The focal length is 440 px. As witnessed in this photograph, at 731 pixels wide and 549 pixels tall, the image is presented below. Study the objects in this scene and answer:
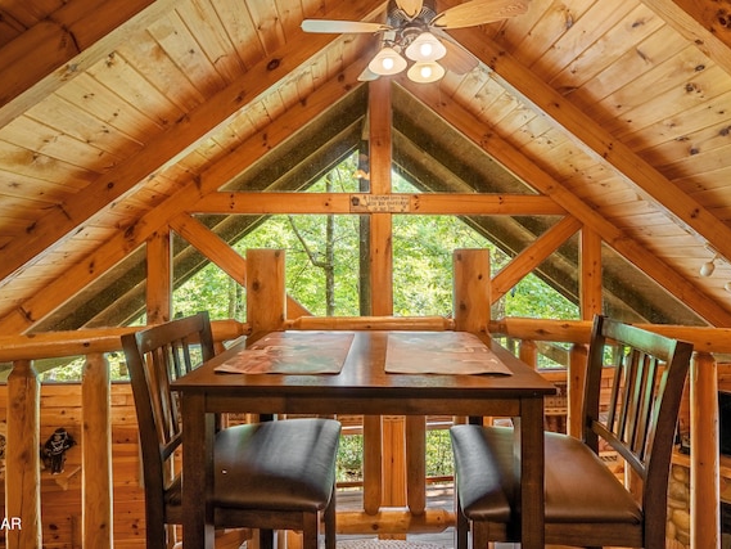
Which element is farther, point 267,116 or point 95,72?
point 267,116

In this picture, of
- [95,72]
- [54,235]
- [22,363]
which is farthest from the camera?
[54,235]

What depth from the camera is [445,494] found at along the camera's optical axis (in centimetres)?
404

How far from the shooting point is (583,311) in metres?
3.92

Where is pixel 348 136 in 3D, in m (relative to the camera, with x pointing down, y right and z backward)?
(-1.24, -0.15, -3.95)

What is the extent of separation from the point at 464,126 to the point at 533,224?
1098 millimetres

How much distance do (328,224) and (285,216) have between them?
0.38 metres

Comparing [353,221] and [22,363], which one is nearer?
[22,363]

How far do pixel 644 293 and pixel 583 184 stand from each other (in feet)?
4.18

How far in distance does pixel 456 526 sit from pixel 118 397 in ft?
11.0

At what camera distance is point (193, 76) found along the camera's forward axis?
246 cm

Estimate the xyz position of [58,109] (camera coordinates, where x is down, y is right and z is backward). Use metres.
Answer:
(-0.76, -1.41, -2.03)

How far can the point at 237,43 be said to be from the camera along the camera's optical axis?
7.94 feet

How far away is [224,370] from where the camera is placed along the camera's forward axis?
39.9 inches

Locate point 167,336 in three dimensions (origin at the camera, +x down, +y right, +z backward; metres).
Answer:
(0.17, -0.54, -1.21)

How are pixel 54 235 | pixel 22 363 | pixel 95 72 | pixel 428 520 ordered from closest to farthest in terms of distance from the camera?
pixel 22 363 < pixel 428 520 < pixel 95 72 < pixel 54 235

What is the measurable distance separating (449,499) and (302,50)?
12.8 ft

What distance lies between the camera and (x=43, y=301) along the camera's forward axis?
3.50 metres

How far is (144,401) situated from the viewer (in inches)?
40.2

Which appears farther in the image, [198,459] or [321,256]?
[321,256]

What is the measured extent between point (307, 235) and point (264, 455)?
114 inches

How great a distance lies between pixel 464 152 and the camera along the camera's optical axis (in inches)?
156

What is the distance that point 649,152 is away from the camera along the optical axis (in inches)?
109
